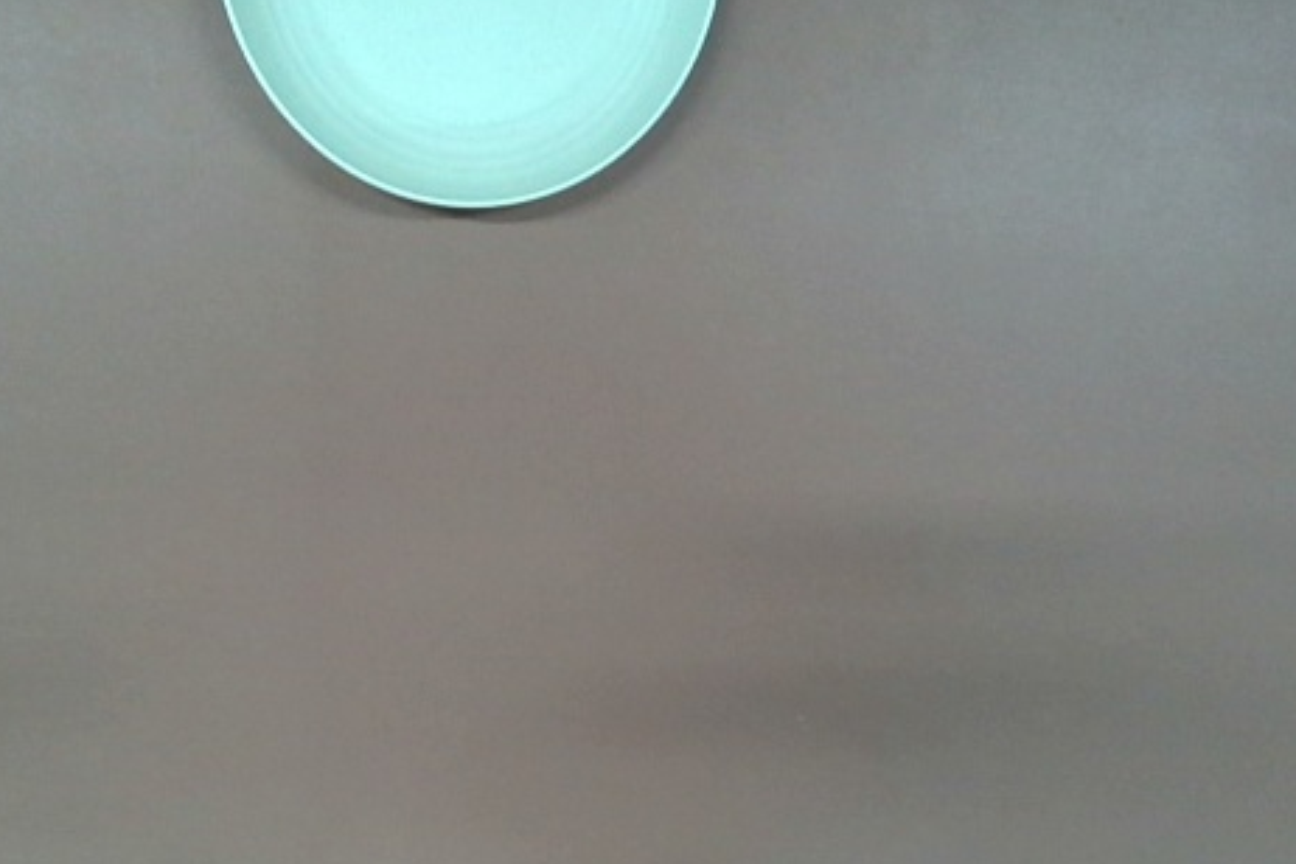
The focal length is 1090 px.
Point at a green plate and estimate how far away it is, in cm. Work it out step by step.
Position in the image: (467, 35)
Opposite edges: (242, 51), (699, 51)
Size in pixels = 699 − 242 = 457 px
Real size ≈ 21.0 cm
Depth = focal length × real size ÷ size in pixels = 1090 × 21.0 ÷ 457 = 50.1 cm
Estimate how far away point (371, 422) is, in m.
0.56
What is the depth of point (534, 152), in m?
0.52
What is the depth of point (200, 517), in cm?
57.1
